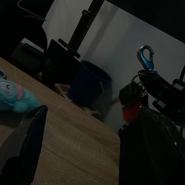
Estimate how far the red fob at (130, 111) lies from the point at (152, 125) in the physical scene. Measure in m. around 0.181 m
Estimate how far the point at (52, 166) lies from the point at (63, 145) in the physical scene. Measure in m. around 0.051 m
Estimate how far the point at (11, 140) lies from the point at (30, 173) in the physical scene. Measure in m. around 0.019 m
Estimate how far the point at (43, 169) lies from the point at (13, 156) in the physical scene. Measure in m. around 0.189 m
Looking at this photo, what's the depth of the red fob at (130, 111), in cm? around 26.8 cm
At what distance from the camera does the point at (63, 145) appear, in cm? around 28.3 cm
